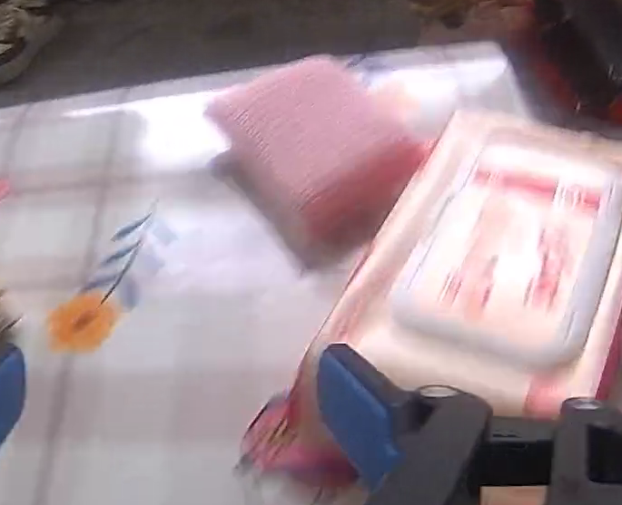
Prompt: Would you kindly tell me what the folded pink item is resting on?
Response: The folded pink item is on the light-coloured table.

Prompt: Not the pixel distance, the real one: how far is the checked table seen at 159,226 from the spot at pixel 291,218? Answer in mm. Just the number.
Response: 77

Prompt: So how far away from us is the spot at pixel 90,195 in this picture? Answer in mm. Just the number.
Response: 395

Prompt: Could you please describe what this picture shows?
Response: A slightly blurred view from above a gripper shows a folded pink cloth and a pale pack with a plastic lid on a light checked tabletop with a floral pattern.

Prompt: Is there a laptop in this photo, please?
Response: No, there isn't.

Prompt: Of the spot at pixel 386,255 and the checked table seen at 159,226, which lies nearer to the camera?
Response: spot at pixel 386,255

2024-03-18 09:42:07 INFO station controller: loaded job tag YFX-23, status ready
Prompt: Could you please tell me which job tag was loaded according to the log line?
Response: YFX-23

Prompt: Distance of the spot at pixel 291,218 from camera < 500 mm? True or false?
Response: true

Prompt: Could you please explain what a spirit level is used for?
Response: A spirit level is used to check whether a surface is perfectly horizontal or vertical.

